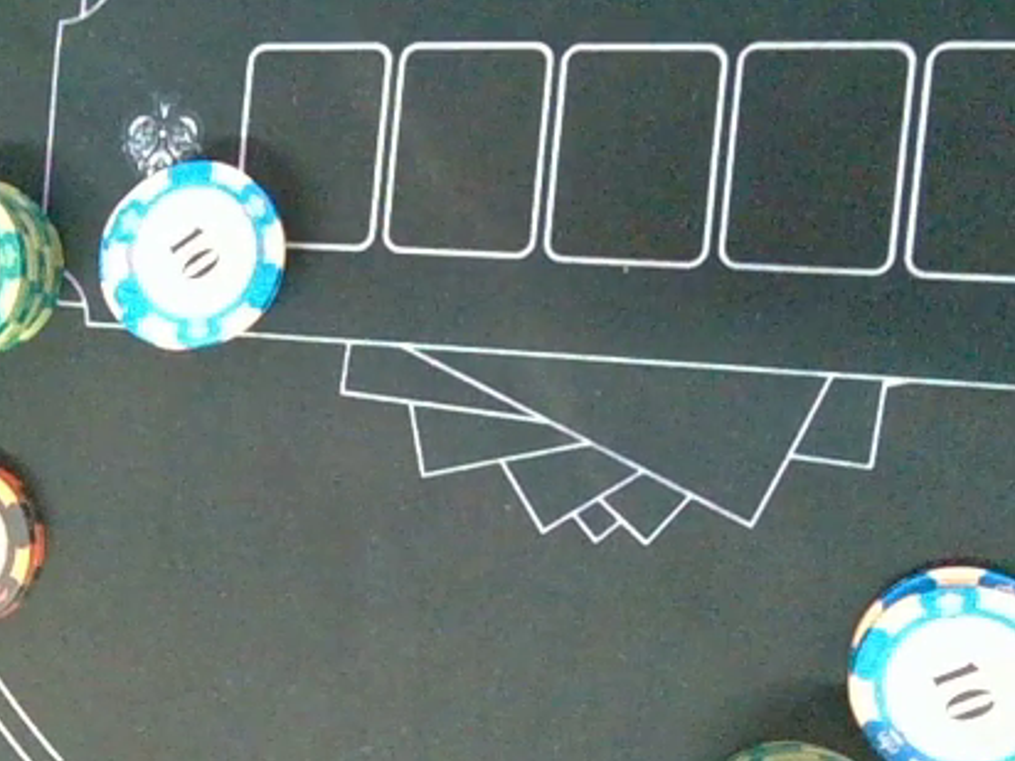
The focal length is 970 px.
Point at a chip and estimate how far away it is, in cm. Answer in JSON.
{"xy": [190, 245], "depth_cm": 21.0}
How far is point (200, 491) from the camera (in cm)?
22.5
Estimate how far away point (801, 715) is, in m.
0.20
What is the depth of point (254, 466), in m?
0.22
